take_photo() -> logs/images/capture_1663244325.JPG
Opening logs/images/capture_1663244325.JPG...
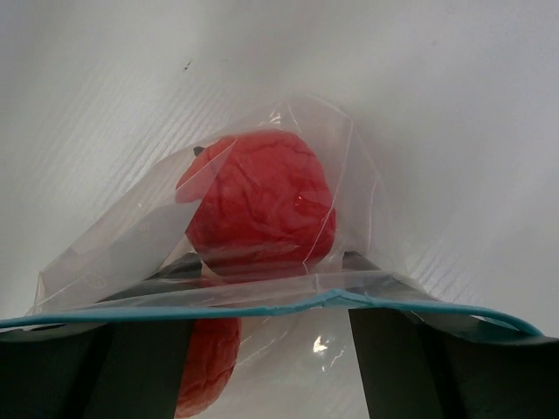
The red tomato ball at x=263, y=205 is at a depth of 5 in.
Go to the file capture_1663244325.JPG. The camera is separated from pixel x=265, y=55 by 7 in.
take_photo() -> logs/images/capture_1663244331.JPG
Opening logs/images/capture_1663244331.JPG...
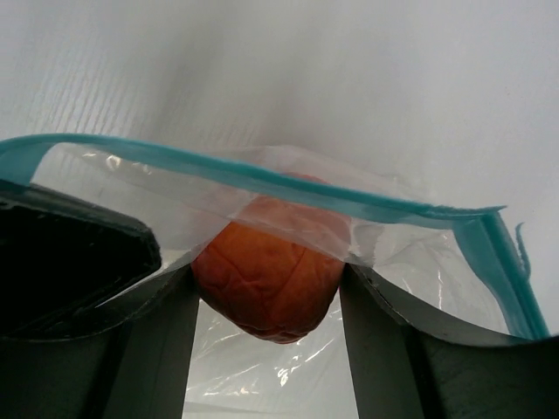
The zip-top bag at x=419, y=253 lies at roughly 8 in from the camera.
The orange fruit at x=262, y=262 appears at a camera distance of 4 in.
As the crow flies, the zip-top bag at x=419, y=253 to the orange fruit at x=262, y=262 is 5 in.
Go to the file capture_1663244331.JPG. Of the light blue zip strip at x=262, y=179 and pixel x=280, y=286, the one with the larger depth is the light blue zip strip at x=262, y=179.
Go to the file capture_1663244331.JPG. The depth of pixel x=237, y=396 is 8 in.
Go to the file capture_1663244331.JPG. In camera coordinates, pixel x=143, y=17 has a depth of 7 in.
